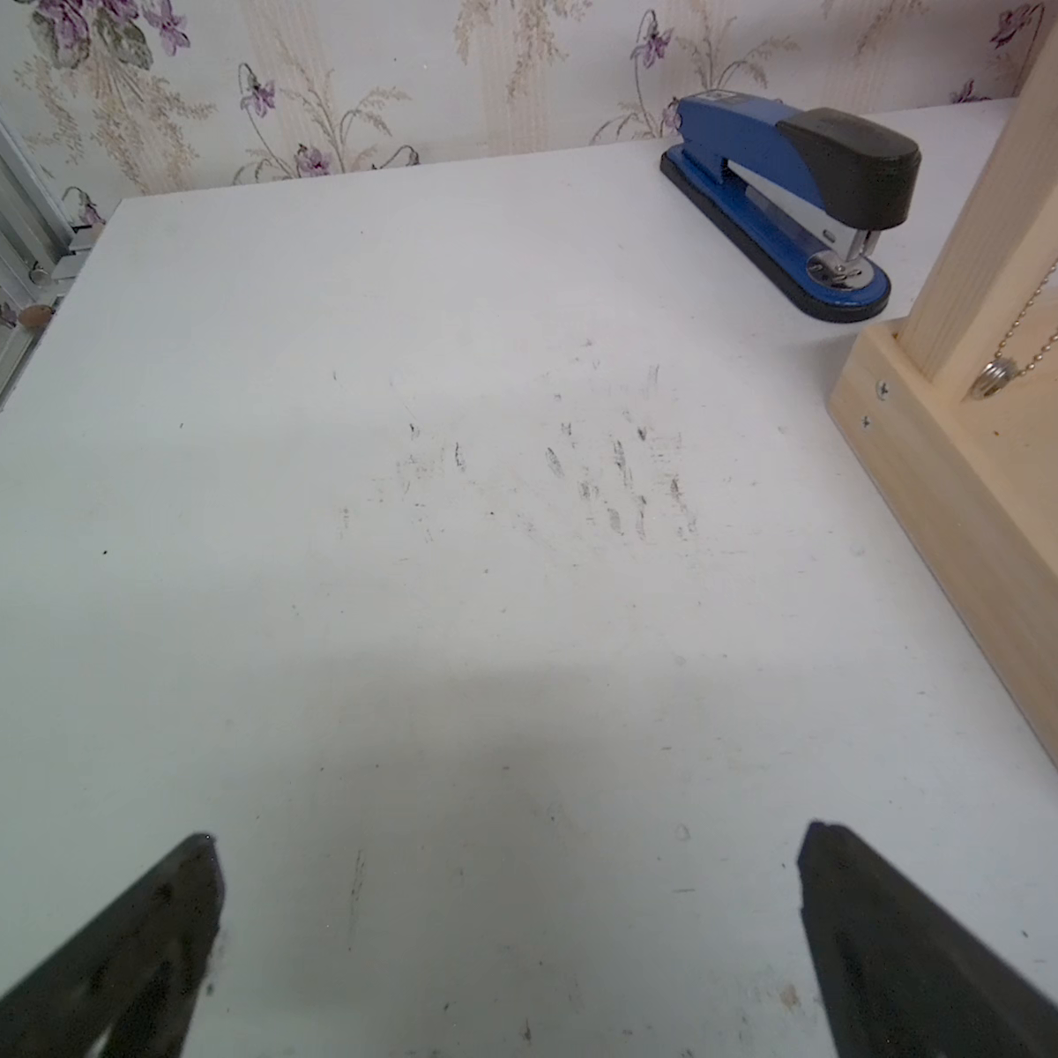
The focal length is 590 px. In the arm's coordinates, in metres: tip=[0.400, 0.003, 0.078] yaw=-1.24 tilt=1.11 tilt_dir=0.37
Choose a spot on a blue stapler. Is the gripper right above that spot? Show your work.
Blue stapler: at (779, 170)
Going straight down, the gripper lands at: (541, 909)
Offset right in the image ~ 0.113 m
Offset up in the image ~ 0.256 m
Image right, in the arm's axes = (cos(yaw), sin(yaw)) = (cos(-1.24), sin(-1.24)) = (0.325, -0.946)
Image up, in the arm's axes = (-sin(yaw), cos(yaw)) = (0.946, 0.325)
Move = offset right * image right + offset up * image up = 0.113 * (0.325, -0.946) + 0.256 * (0.946, 0.325) = (0.279, -0.024) m
Goal = tip + move = (0.400, 0.003) + (0.279, -0.024) = (0.679, -0.021) m
Length of the move = sqrt(0.279**2 + (-0.024)**2) = 0.280 m
Lined up (within 0.02 m)? 0.280 >= 0.02, so no
